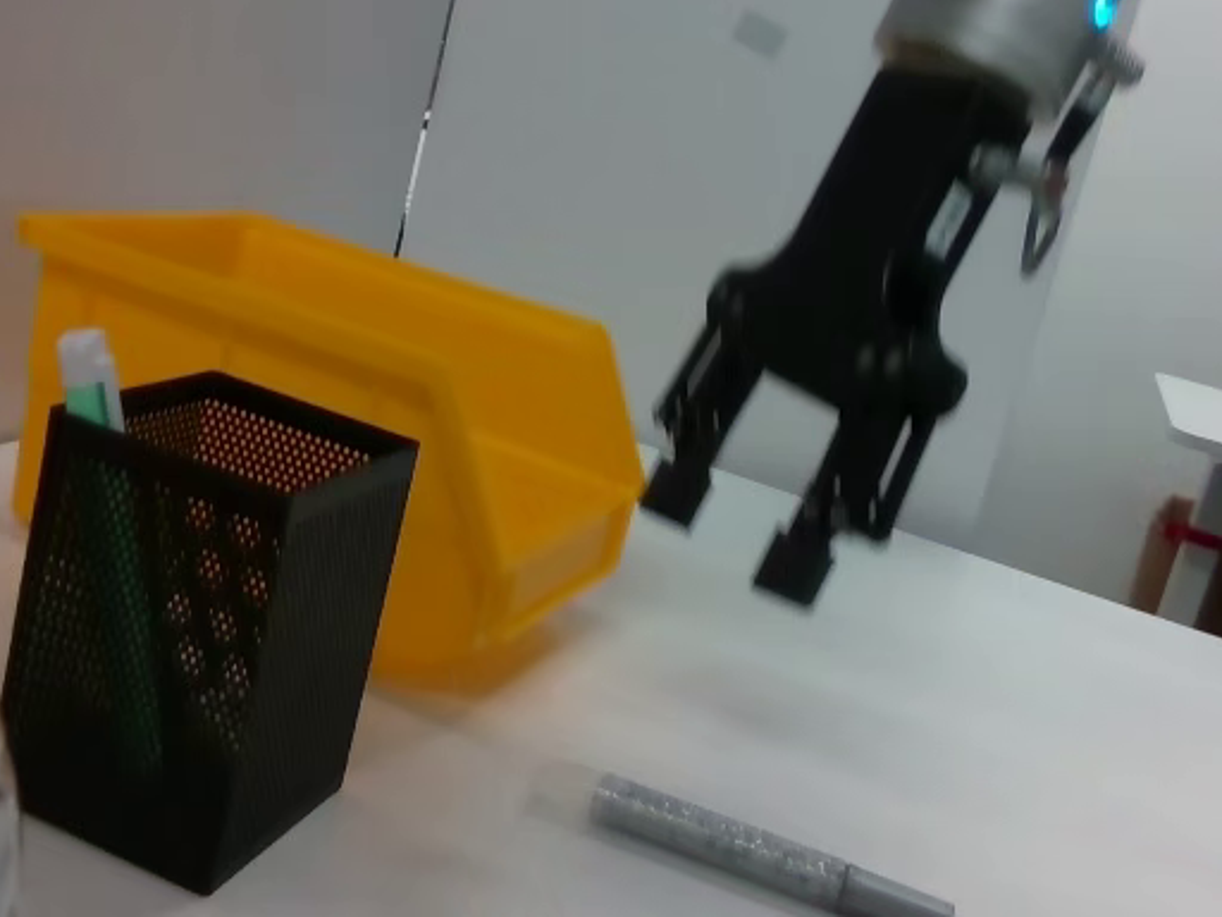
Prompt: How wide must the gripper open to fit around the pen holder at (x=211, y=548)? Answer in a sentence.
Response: The span of the pen holder at (x=211, y=548) from edge to edge is 9.6 cm.

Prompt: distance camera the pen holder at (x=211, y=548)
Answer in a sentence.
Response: In camera coordinates, the pen holder at (x=211, y=548) has a depth of 36.2 cm.

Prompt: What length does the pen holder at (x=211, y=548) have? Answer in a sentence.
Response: The true length of the pen holder at (x=211, y=548), not its pixel size, is 13.6 cm.

